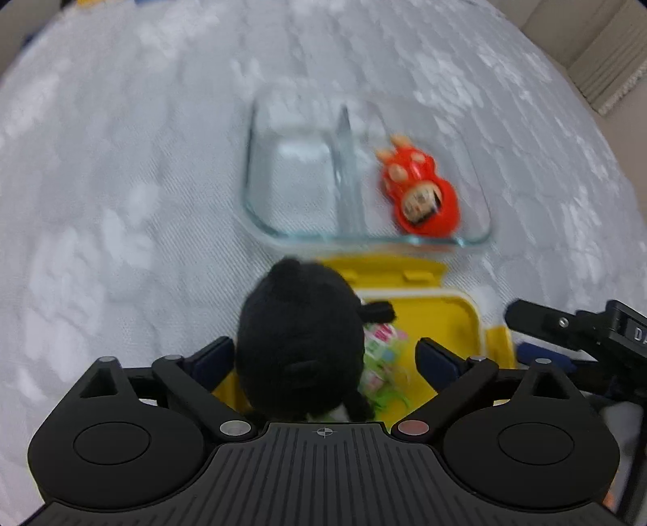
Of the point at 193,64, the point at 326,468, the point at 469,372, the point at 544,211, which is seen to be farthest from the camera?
the point at 544,211

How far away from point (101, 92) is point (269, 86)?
0.203m

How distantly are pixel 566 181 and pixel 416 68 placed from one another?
0.937 feet

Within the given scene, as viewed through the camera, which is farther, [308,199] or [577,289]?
[577,289]

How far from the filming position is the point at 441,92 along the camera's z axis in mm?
331

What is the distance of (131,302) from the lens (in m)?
0.181

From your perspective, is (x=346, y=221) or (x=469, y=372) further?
(x=346, y=221)

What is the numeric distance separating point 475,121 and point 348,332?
0.350 metres

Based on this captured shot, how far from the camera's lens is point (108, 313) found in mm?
174

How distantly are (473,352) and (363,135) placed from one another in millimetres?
220

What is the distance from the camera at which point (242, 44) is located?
11.46 inches

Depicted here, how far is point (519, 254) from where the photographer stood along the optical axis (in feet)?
0.879

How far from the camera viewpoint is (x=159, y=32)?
281 mm

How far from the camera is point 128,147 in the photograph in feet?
0.714

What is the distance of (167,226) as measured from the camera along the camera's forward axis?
20.4cm

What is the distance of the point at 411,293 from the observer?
0.221m

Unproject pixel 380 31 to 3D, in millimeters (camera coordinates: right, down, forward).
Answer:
(89, -368, 364)

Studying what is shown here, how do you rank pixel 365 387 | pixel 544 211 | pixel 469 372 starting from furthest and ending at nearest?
1. pixel 544 211
2. pixel 365 387
3. pixel 469 372

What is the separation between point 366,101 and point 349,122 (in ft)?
0.149

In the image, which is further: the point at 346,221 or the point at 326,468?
the point at 346,221

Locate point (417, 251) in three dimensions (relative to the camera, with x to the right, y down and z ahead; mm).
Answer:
(76, -13, 240)

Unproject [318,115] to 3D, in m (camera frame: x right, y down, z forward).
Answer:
(-0.005, -0.147, 0.270)

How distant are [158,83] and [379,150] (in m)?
0.250
